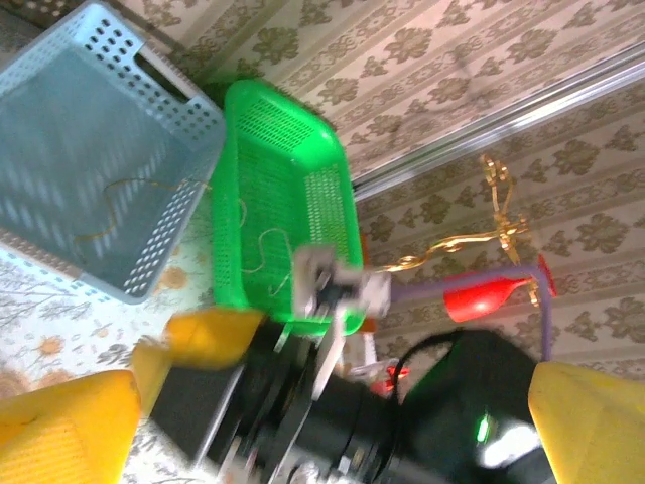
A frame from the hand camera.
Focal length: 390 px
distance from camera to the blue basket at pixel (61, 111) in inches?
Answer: 17.7
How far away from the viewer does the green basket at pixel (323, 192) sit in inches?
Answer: 28.6
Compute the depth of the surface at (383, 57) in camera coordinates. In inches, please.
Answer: 23.6
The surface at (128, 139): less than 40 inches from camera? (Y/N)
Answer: Y
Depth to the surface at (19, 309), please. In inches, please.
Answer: 14.6
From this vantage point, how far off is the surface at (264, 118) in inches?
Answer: 25.5
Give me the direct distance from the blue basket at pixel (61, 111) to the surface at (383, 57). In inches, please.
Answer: 17.4
